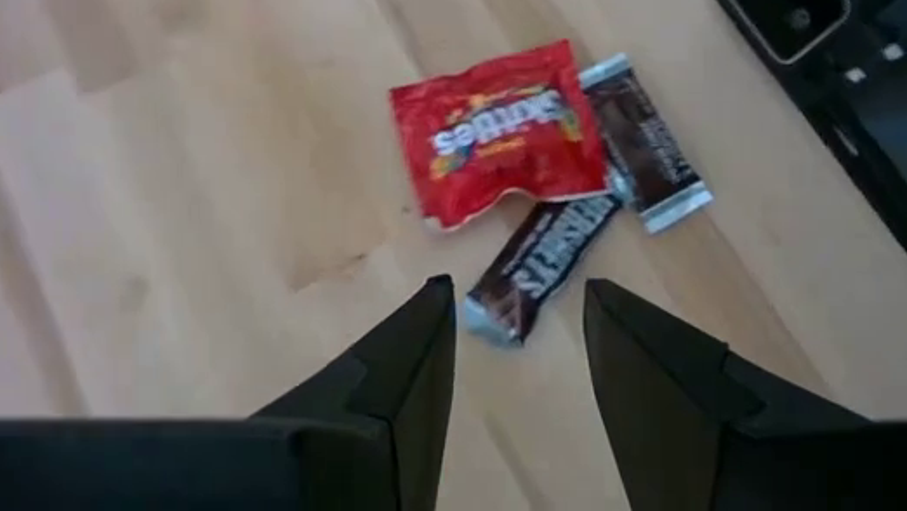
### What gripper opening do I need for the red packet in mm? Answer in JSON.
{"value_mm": 79}

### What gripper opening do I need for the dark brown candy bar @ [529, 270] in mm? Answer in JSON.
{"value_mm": 27}

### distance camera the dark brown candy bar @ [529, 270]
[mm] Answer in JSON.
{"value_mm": 221}

